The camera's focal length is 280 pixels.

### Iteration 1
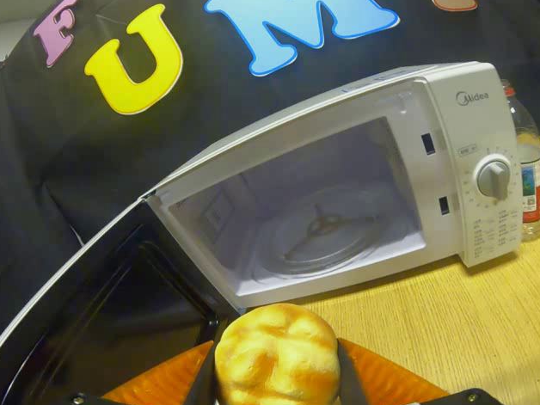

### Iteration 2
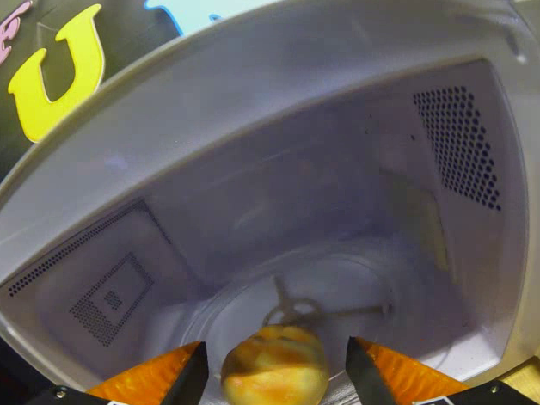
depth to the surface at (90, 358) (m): 0.142
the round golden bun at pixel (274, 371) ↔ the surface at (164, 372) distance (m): 0.052
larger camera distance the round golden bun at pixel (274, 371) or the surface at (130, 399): round golden bun at pixel (274, 371)
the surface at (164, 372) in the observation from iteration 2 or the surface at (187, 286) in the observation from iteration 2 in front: surface at (164, 372) in the observation from iteration 2
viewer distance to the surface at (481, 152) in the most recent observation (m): 0.087
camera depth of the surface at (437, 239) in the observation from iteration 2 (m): 0.164
